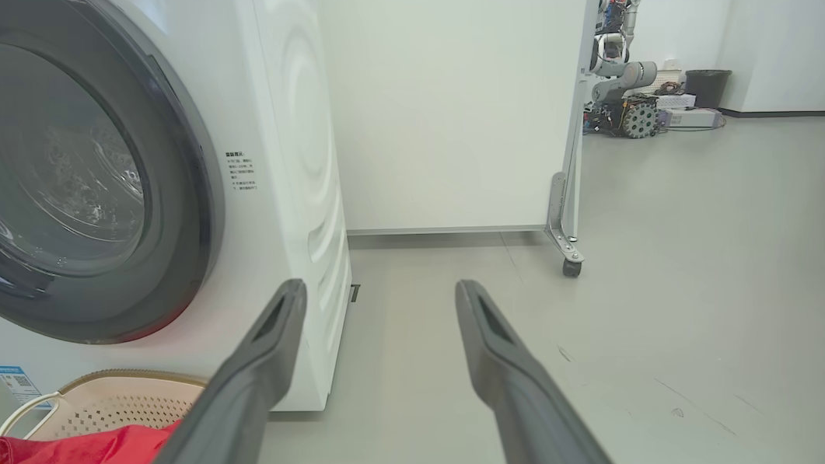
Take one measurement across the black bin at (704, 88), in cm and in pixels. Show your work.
Actual size: about 24.1 cm
Edges: (685, 87), (723, 89)
Size in pixels = sqrt((723 - 685)^2 + (89 - 87)^2) = 38 px
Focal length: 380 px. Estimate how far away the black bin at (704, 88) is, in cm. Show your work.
Depth = focal length * actual size / size in pixels = 380 * 24.1 / 38 = 241.0 cm
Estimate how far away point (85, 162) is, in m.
0.504
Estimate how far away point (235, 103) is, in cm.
41.9
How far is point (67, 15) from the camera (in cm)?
34.6
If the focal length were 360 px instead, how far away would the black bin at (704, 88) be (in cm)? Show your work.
Depth = focal length * actual size / size in pixels = 360 * 24.1 / 38 = 228.3 cm
